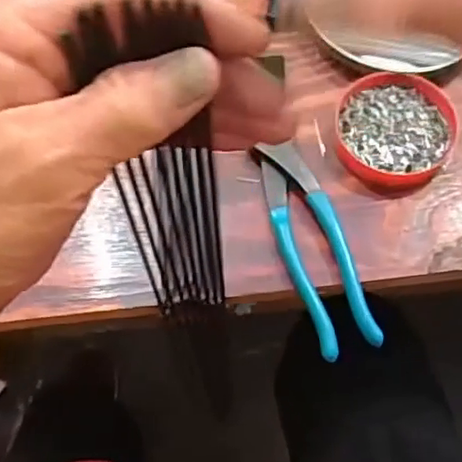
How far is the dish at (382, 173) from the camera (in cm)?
39.7
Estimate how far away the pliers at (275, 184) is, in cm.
37.1
